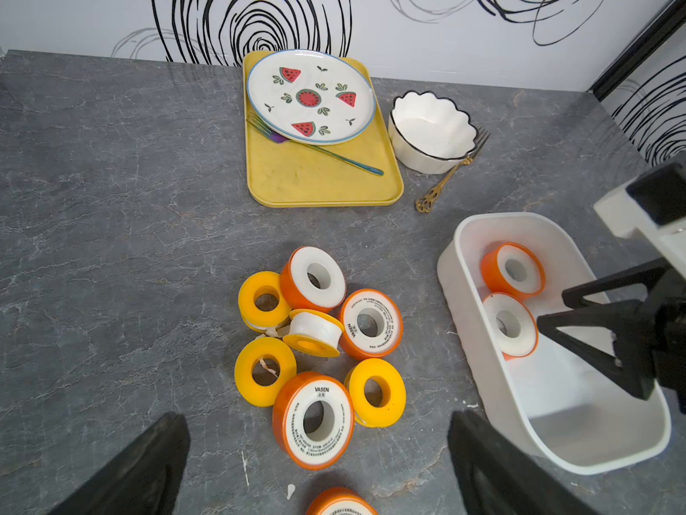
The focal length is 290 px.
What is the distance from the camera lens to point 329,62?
20.05 inches

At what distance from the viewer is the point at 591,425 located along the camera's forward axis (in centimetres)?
33.5

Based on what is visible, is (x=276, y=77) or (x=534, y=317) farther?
(x=276, y=77)

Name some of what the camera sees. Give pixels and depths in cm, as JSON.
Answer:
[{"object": "table", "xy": [86, 223], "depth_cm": 30.6}]

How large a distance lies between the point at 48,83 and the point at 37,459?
456 mm

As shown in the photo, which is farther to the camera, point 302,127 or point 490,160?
point 490,160

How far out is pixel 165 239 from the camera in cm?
32.1

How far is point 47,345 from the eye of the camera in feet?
0.81

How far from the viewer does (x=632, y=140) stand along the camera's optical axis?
693 millimetres

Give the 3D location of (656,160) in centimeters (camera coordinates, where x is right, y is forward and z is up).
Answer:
(64.4, 66.0, 18.9)

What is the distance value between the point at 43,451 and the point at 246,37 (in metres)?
0.57

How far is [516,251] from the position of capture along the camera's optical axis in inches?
15.66

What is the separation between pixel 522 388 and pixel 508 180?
0.31 m

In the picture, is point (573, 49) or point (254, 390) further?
point (573, 49)

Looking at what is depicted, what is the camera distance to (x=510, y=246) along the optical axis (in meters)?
0.40

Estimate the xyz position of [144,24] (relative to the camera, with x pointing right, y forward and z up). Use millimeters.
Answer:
(-308, 421, 338)

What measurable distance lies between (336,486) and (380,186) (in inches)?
13.52

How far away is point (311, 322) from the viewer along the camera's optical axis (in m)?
0.27
